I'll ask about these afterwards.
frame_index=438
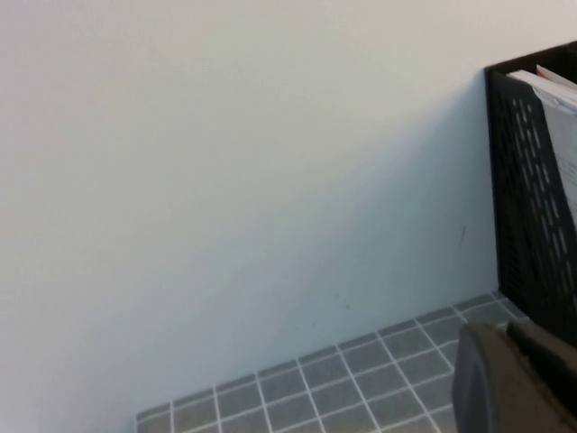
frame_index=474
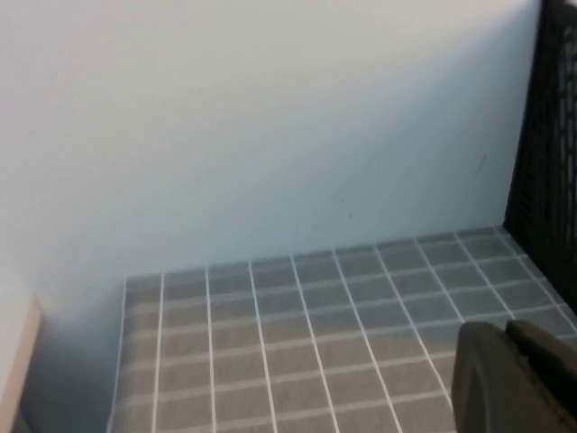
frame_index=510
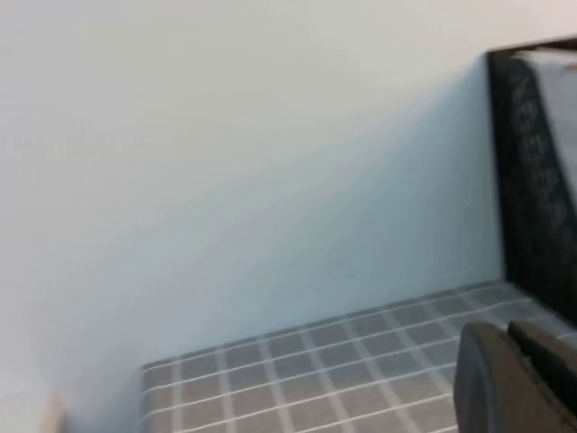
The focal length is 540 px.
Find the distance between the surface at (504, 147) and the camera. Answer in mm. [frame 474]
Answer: 632 millimeters.
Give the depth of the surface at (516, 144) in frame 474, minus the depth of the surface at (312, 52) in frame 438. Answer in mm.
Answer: 111 millimeters.
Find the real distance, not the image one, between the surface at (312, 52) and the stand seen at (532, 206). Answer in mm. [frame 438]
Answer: 274 millimeters.
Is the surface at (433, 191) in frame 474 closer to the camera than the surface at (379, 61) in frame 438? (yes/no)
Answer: No.
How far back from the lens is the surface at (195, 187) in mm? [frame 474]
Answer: 594 millimeters.
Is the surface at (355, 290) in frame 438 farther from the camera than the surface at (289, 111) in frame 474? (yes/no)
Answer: Yes.
